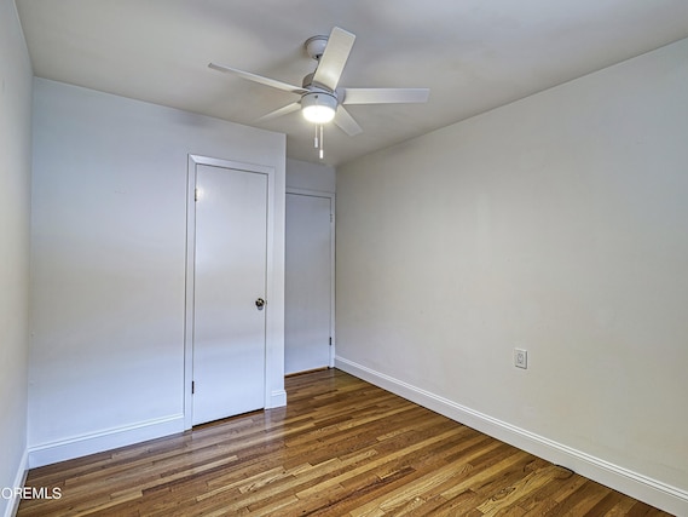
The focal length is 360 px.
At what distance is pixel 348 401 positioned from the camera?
3326mm

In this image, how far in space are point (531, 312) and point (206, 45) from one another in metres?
2.61

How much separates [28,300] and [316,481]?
2.06 meters

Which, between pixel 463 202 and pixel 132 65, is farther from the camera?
pixel 463 202

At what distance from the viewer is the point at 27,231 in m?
2.03

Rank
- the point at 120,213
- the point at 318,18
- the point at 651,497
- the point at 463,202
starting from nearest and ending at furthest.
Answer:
the point at 318,18 < the point at 651,497 < the point at 120,213 < the point at 463,202

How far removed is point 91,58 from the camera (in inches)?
78.2

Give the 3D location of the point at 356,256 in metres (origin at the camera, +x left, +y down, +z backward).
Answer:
(-0.13, -0.03, -4.09)

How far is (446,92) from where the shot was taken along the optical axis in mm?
2454

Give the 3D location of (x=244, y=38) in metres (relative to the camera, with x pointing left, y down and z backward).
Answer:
(0.52, -1.14, -1.82)

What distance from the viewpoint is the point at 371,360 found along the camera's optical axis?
3.85 metres

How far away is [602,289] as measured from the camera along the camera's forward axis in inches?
86.4

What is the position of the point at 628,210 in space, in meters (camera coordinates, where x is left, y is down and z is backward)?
(-1.60, -0.27, -2.10)

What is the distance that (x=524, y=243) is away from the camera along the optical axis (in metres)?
2.57

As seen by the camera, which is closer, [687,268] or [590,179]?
[687,268]

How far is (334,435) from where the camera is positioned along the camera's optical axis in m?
2.66

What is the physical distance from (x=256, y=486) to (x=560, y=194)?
8.52ft

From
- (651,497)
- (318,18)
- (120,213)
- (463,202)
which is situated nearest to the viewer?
(318,18)

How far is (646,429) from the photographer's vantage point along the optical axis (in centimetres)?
203

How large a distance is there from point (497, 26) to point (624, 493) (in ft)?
8.54

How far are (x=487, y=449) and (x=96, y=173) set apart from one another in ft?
10.8

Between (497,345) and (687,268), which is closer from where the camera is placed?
(687,268)

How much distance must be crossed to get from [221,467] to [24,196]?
1.99 meters
